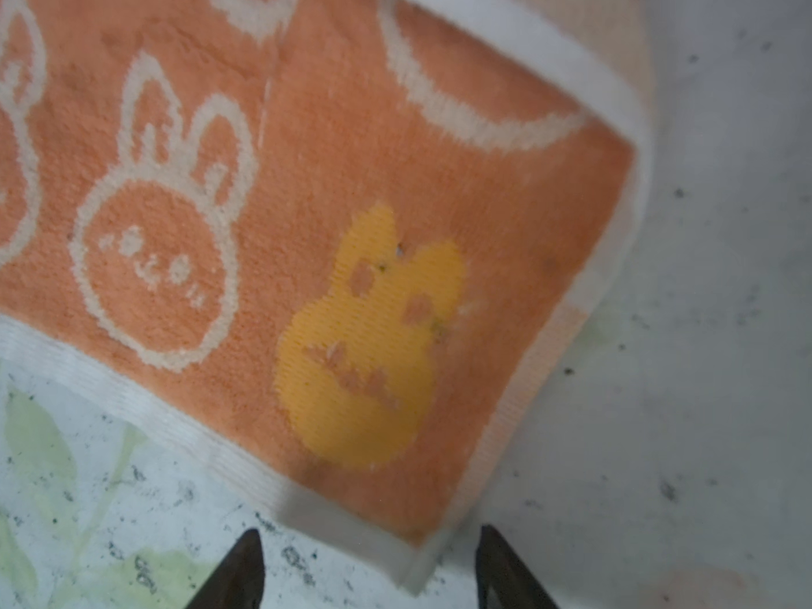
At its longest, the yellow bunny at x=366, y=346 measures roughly 0.058 meters.
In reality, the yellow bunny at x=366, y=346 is 0.035 meters wide.
